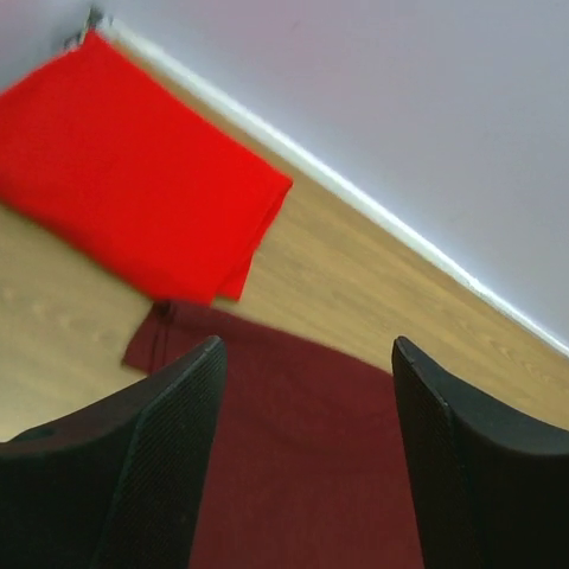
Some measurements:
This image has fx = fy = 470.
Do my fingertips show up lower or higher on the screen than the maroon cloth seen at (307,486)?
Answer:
The fingertips are higher in the camera image.
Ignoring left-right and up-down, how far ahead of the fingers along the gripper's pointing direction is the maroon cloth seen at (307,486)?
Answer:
I'd say 5.2 cm.
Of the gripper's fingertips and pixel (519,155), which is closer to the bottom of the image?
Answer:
The gripper's fingertips are closer to the bottom edge than pixel (519,155).
